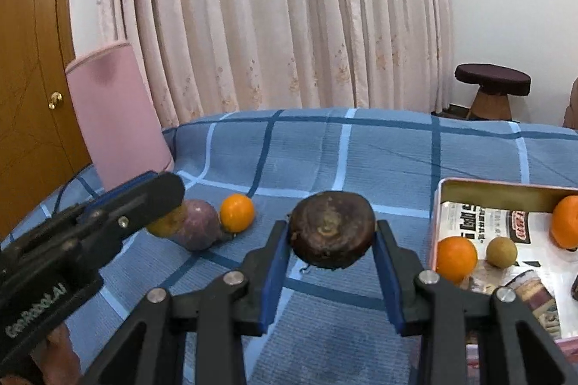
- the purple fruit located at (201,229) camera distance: 21cm
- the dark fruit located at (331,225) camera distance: 11cm
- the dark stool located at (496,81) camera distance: 151cm
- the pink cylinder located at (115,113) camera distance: 27cm
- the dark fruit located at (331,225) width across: 4cm
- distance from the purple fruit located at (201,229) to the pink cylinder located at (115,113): 23cm
